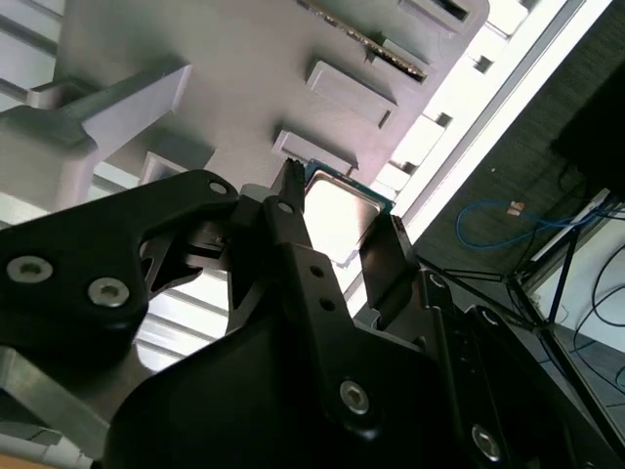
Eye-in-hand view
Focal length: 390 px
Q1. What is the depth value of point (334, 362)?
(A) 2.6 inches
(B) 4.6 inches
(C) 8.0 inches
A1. A

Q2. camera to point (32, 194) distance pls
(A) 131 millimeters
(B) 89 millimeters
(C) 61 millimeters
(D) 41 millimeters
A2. A

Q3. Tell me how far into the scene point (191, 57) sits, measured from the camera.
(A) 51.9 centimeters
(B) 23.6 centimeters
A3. B

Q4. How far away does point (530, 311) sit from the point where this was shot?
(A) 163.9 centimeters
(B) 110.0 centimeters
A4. B

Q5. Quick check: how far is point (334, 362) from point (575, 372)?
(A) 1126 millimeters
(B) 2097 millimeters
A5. A

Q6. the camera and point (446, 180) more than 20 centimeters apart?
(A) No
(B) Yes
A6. B

